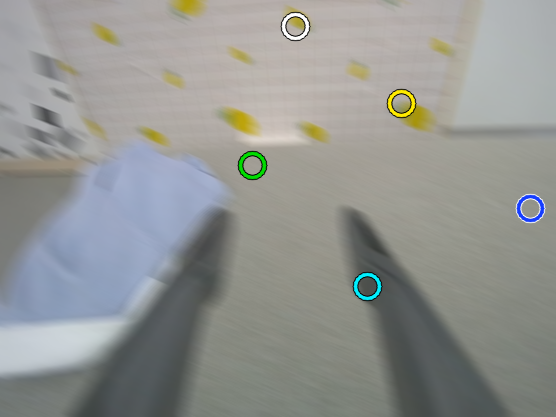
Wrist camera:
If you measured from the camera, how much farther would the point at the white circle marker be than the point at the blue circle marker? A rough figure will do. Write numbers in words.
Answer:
Forty-eight centimetres.
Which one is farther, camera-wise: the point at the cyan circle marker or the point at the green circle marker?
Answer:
The point at the green circle marker.
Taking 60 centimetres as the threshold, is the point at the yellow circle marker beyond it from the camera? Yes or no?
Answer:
Yes.
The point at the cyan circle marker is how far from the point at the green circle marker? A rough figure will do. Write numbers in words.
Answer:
Thirty-six centimetres.
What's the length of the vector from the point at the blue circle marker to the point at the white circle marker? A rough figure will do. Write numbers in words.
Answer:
Seventy-four centimetres.
